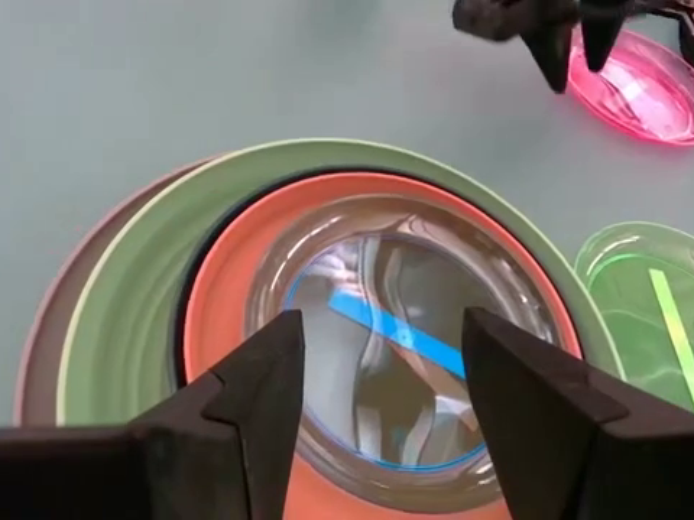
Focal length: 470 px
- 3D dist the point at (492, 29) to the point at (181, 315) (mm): 256
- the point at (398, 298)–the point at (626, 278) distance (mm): 175
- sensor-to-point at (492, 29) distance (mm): 300
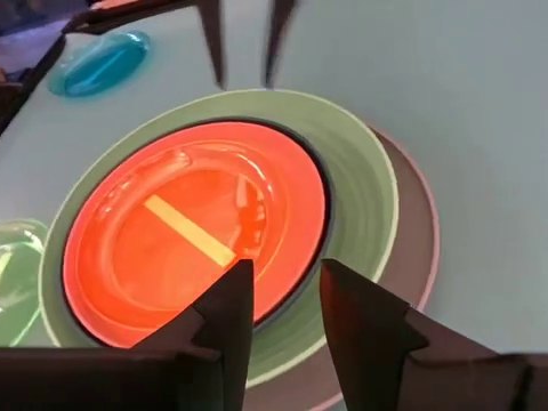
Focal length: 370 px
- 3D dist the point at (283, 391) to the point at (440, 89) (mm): 279
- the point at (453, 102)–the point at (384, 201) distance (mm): 142
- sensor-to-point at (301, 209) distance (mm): 239
